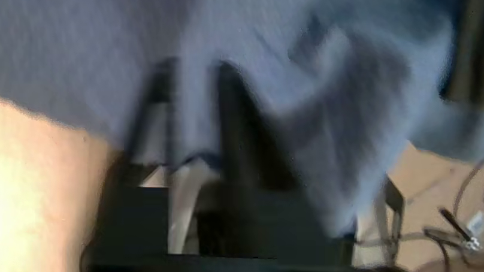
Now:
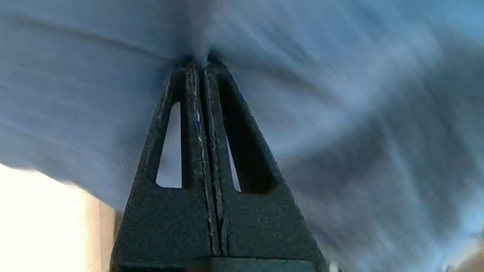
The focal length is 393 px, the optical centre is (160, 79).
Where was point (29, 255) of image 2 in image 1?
[19, 228]
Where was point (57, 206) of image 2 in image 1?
[50, 184]
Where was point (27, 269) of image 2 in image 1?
[15, 240]
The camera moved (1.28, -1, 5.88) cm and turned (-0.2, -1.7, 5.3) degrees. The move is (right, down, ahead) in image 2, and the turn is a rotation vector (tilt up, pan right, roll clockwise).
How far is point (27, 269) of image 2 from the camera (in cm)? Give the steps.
Match in image 1: (15, 240)
Lens distortion: small
Corrected for the turn = (15, 240) rotated by (0.2, 1.7, -5.3) degrees = (43, 249)
Parallax in y = 249 - 269 = -20 px
Pixels from centre = 249 - 79 = 170 px
Depth = (focal length × move down - pixels from centre × move ahead) / parallax = (393 × (-1) - 170 × 5.88) / (-20) = (-393 - 999.6) / (-20) = -1392.6 / (-20) = 69.6 cm
